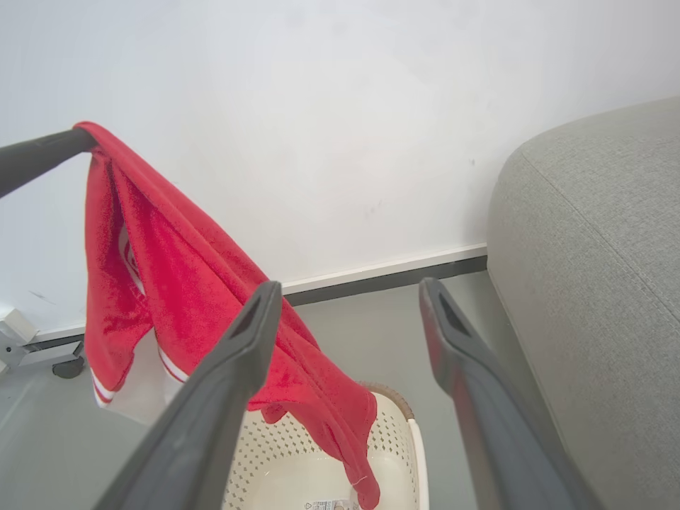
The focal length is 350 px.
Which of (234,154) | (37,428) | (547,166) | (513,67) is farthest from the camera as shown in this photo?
(37,428)

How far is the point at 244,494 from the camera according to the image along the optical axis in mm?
501

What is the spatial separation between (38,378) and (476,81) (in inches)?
48.32

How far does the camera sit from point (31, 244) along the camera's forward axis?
786 millimetres

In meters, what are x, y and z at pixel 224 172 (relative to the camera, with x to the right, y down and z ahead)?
(-0.211, -0.151, 0.670)

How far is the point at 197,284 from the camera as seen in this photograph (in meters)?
0.22

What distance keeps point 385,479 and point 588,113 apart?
67.0cm

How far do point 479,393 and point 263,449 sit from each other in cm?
54.8

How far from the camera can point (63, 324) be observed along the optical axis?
2.992 feet

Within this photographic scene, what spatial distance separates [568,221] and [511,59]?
1.080 feet

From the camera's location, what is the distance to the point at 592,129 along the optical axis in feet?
1.37

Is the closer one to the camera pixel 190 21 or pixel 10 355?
pixel 190 21

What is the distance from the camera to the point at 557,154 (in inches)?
16.39

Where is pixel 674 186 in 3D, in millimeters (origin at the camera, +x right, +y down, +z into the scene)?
(296, -62, 285)

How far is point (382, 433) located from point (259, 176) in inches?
19.36

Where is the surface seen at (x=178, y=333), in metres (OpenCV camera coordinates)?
(-0.099, 0.048, 0.217)

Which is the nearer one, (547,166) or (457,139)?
(547,166)

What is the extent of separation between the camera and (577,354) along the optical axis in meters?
0.30

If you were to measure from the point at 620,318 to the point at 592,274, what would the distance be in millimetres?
52

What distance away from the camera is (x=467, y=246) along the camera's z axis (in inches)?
28.45

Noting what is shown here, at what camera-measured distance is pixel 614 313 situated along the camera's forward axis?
10.39 inches

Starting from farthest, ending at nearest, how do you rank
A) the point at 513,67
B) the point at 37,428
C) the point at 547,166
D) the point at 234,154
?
the point at 37,428 → the point at 234,154 → the point at 513,67 → the point at 547,166
